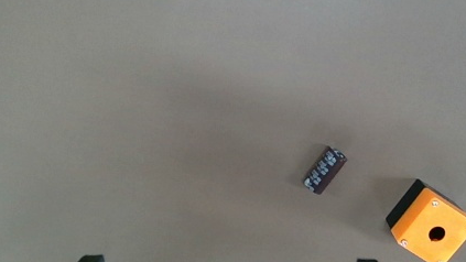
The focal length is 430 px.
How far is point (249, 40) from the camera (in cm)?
55.0
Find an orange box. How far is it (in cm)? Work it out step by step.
Location: (427, 225)
Edges: (409, 250), (449, 200)
Span in pixels = sqrt((449 - 409)**2 + (250 - 200)**2) = 64 px
True span ~ 8.2 cm
Depth = focal length * true span / span in pixels = 430 * 8.2 / 64 = 55.1 cm
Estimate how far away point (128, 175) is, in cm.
59.8
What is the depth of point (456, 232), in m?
0.541
